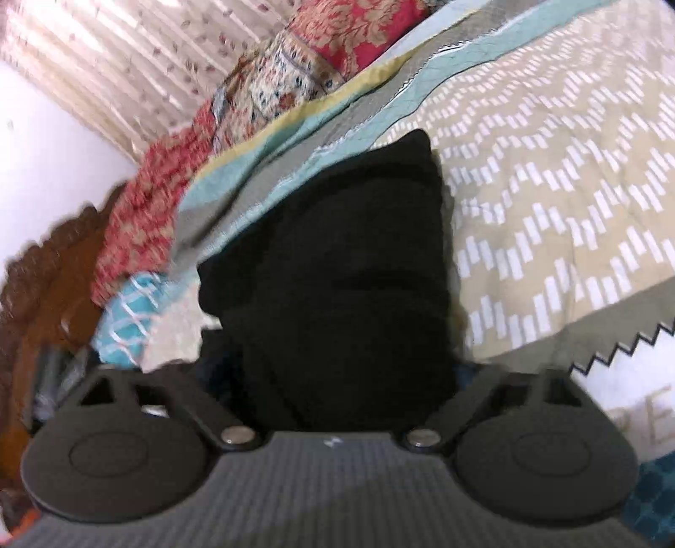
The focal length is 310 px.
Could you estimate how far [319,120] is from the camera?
0.546 meters

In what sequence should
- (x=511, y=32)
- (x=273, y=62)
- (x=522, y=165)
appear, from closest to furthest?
(x=522, y=165), (x=511, y=32), (x=273, y=62)

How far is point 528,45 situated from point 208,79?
3.951 ft

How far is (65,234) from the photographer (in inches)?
36.92

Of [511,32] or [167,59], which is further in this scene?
[167,59]

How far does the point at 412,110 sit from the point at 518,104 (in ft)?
0.491

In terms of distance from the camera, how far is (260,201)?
23.06 inches

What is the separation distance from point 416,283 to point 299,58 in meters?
0.610

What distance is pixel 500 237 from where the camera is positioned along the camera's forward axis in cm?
15.1

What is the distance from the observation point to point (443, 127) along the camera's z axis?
0.813 feet

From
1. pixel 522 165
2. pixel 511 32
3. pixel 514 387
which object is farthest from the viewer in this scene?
pixel 511 32

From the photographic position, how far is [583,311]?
0.099 metres

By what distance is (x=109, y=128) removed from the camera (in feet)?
3.439

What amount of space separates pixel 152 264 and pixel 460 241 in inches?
37.15

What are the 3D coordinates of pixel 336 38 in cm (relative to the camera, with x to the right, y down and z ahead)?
(0.9, -46.1, 50.2)

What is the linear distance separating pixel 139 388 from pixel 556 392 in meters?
0.116

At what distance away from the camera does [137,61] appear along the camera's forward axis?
88.5 cm

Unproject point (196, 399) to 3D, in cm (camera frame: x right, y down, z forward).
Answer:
(-3.3, 3.1, 6.8)

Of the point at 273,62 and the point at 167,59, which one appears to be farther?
the point at 167,59

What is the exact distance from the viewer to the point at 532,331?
116mm

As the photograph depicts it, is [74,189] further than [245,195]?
Yes

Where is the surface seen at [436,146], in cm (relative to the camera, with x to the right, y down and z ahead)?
(8.9, -10.7, 24.5)

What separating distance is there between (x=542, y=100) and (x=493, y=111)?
0.044m
